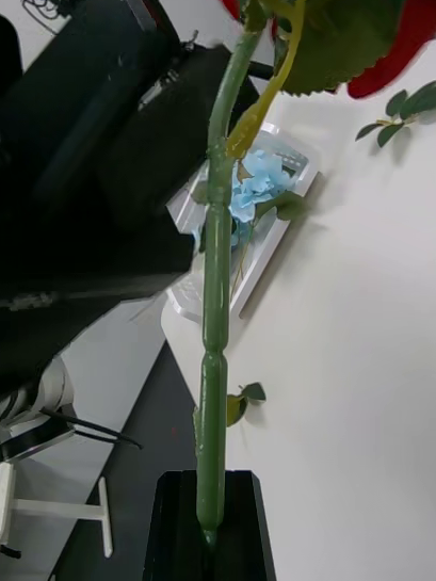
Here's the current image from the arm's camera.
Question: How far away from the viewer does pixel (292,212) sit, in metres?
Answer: I'd estimate 0.688 m.

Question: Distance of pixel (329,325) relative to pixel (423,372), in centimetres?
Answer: Roughly 15.9 cm in a straight line.

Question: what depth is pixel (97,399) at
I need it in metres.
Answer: It's about 2.945 m away.

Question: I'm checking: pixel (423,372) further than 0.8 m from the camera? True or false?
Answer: False

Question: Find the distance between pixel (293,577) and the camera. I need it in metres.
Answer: Maybe 0.527 m.

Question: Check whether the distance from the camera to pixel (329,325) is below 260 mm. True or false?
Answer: False

